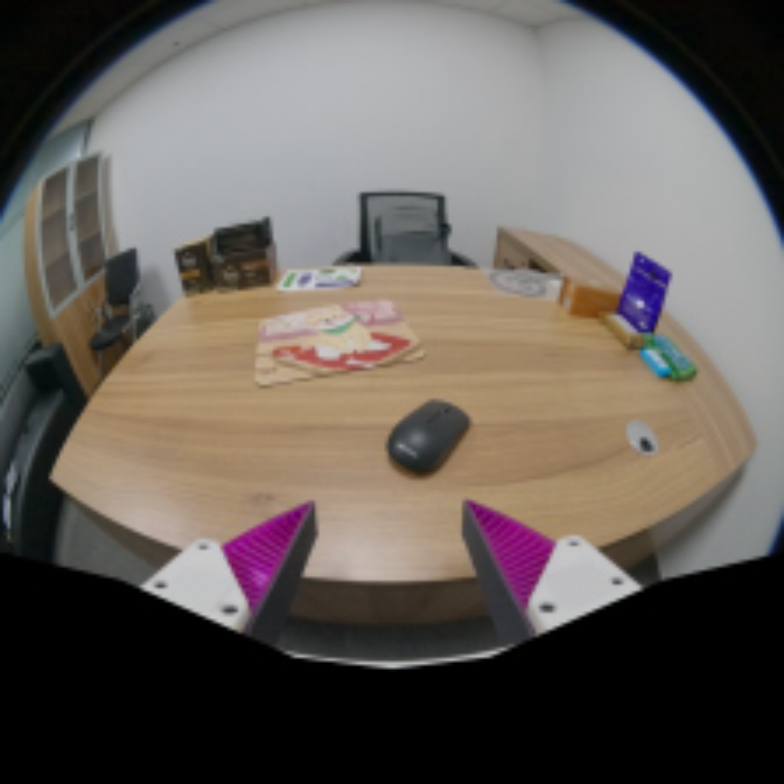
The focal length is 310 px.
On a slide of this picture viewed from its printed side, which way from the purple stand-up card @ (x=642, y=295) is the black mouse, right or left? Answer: left
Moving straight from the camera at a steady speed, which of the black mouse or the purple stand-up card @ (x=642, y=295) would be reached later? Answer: the purple stand-up card
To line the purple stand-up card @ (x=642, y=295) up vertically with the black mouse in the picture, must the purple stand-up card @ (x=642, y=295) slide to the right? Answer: no
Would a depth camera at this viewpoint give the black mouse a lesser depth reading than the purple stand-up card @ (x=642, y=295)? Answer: yes
